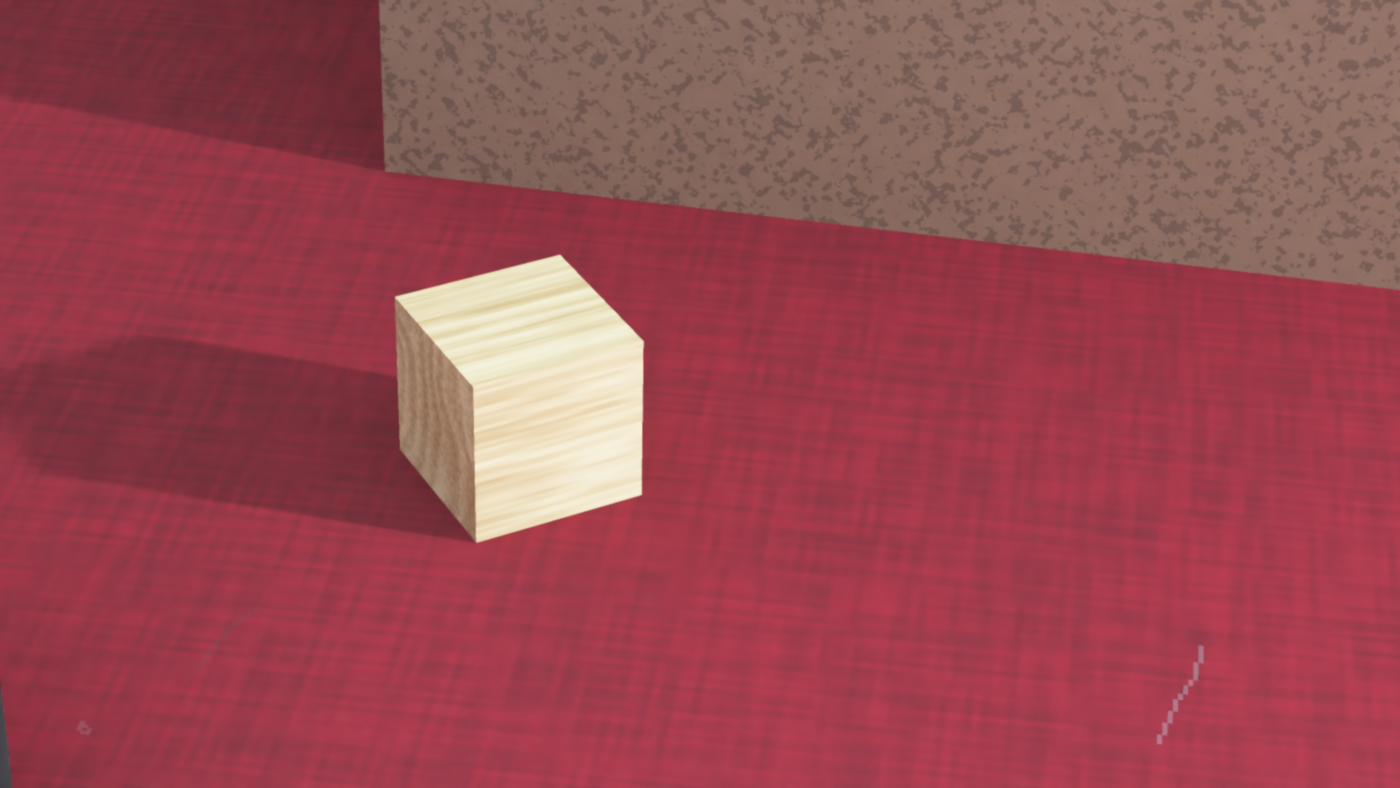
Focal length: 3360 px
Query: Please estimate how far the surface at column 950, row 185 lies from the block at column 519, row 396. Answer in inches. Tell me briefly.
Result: 4.2 in or so.
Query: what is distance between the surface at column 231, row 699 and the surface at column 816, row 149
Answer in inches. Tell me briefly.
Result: approx 5.9 in
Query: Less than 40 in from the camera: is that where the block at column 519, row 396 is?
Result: yes
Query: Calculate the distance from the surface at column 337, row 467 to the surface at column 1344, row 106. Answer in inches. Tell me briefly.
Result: It comes to 6.4 in.
